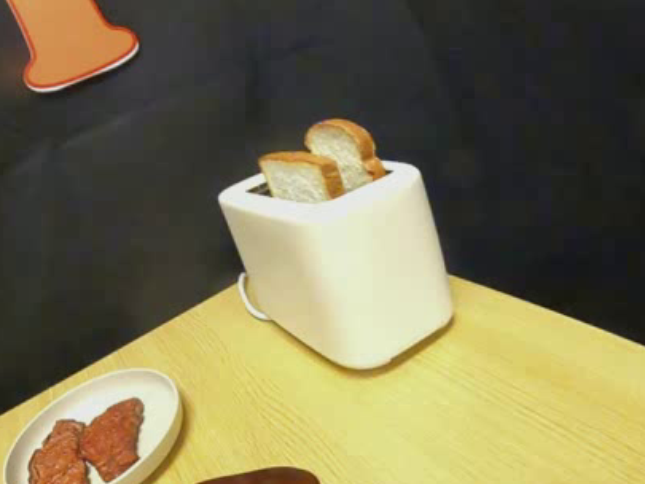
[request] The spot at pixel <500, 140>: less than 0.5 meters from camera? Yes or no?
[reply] No.
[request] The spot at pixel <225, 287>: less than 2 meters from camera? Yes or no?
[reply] Yes.
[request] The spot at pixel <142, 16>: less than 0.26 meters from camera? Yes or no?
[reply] No.
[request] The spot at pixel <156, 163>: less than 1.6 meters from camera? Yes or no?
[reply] Yes.
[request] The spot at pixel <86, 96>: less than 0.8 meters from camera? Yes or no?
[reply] Yes.
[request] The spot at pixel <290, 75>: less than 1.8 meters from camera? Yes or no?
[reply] Yes.
